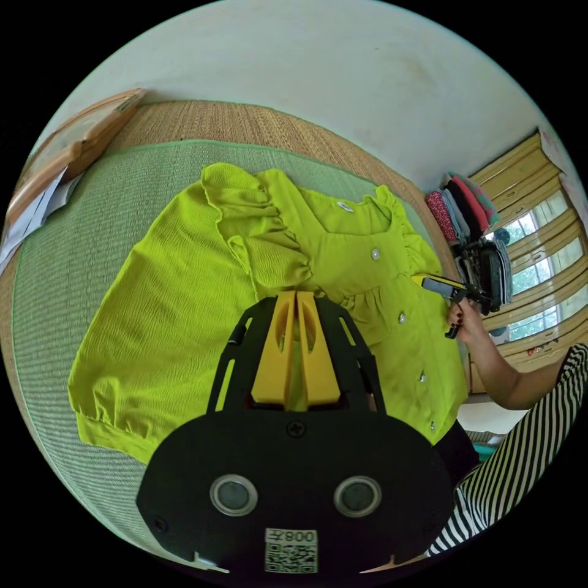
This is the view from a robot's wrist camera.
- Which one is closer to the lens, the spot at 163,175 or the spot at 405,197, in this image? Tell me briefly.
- Going with the spot at 163,175.
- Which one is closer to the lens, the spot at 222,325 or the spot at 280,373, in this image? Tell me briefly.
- Going with the spot at 280,373.
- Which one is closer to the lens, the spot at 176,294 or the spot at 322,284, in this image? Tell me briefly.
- Going with the spot at 176,294.
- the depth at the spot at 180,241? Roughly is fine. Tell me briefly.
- Its depth is about 5 inches.
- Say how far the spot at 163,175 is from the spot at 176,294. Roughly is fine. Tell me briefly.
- Around 6 inches.
